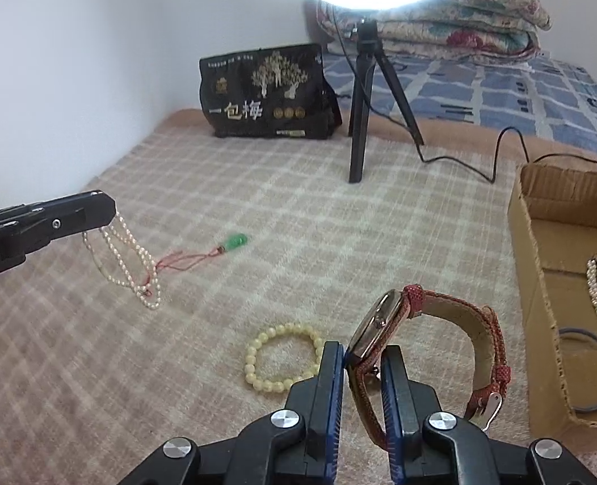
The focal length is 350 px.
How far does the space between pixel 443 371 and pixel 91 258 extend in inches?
16.38

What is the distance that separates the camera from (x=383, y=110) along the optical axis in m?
0.623

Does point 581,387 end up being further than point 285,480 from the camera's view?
Yes

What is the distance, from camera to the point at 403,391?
84 millimetres

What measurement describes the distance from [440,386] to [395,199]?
0.218 m

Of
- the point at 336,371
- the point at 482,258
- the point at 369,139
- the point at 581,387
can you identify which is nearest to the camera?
the point at 336,371

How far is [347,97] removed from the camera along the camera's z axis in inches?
26.80

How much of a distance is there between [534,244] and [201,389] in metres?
0.262

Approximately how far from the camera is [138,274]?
35.3 cm

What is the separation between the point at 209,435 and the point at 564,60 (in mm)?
1687

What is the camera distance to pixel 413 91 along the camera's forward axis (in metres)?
0.699

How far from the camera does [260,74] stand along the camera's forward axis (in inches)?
19.74

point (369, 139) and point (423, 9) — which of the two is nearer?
point (369, 139)

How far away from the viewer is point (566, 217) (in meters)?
0.284

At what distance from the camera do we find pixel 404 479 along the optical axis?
0.189 ft

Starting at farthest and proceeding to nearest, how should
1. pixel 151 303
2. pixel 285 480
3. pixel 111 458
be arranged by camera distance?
pixel 151 303
pixel 111 458
pixel 285 480

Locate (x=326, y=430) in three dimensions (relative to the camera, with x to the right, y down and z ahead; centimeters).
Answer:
(0.5, 4.3, 7.2)

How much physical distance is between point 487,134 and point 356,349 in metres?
0.486

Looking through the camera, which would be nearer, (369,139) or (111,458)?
(111,458)

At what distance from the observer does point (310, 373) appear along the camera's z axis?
23.0 cm

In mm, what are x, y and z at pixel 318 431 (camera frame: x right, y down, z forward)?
(3, 44, 73)

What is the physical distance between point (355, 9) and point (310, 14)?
2.920 feet

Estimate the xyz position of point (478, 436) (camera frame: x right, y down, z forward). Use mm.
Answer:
(38, 43, 61)
